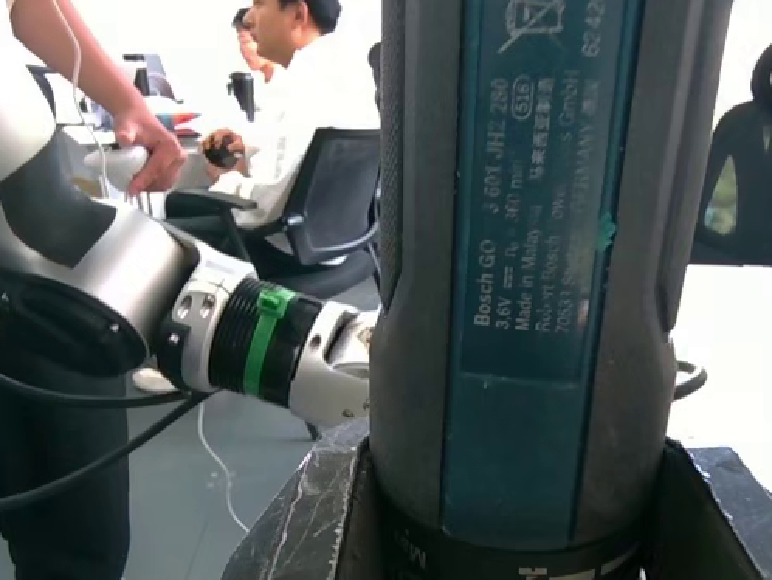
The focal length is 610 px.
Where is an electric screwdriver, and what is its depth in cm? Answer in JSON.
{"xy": [549, 120], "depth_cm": 5.7}
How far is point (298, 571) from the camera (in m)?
0.060
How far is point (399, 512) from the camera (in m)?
0.074
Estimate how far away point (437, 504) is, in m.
0.071
